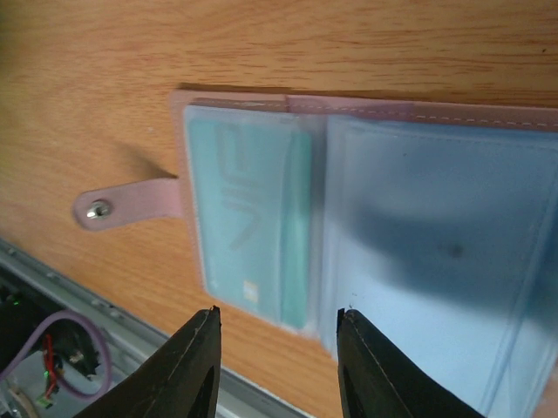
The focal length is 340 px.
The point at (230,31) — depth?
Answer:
122 millimeters
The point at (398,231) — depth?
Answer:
102 millimeters
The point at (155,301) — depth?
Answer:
227 millimeters
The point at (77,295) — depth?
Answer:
323 millimeters
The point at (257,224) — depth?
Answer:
137 millimeters
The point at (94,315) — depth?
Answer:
304 millimeters
